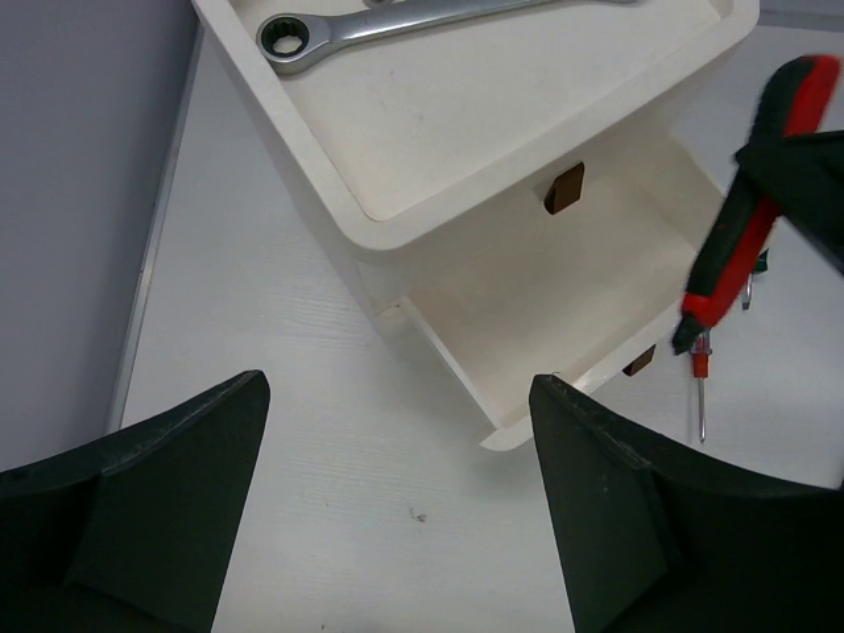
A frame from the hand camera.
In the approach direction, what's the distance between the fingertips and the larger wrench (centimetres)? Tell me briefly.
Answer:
Estimated 21.8 cm.
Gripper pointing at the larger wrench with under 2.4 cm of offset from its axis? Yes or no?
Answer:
No
